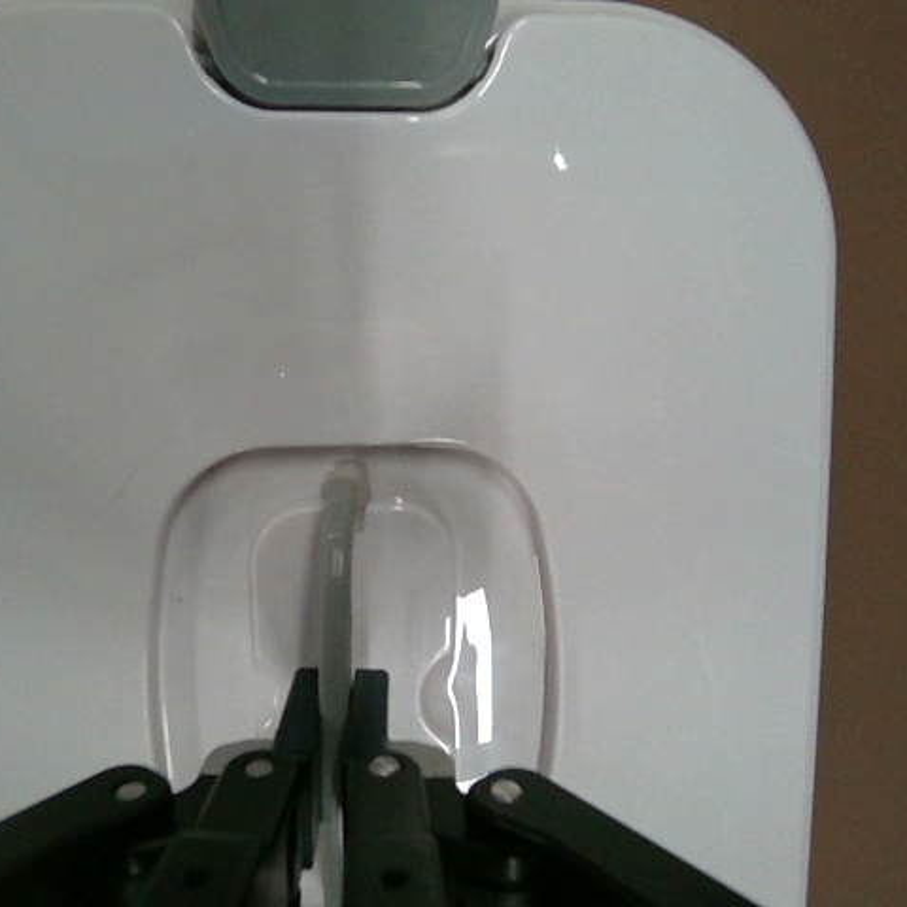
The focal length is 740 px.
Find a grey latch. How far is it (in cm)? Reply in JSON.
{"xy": [331, 55], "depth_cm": 15.3}
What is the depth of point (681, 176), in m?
0.16
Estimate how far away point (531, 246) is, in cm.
16.4
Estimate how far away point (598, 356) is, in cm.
16.8
